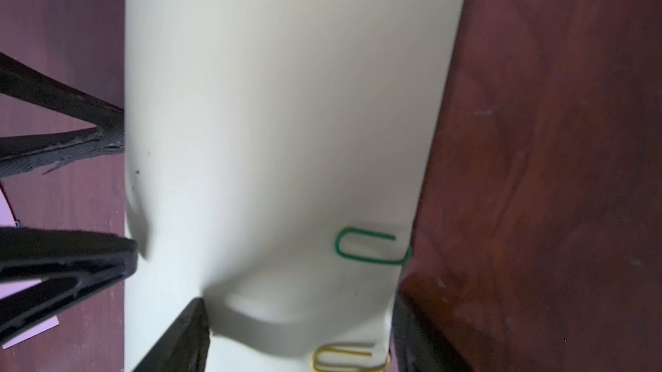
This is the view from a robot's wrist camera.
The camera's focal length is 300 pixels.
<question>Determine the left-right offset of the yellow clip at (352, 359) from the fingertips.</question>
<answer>right 1.7 cm</answer>
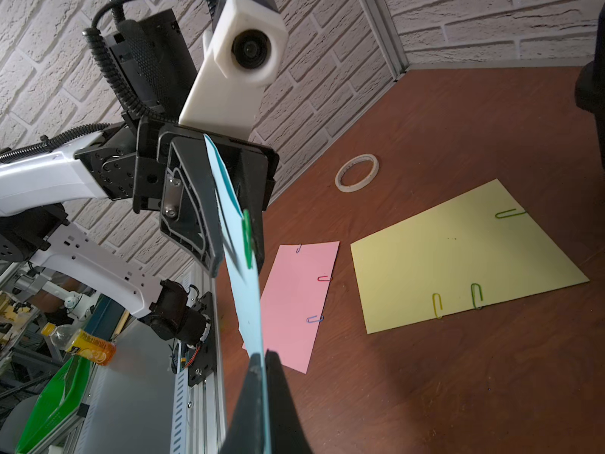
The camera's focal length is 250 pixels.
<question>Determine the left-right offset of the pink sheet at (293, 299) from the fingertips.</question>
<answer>right 4.5 cm</answer>
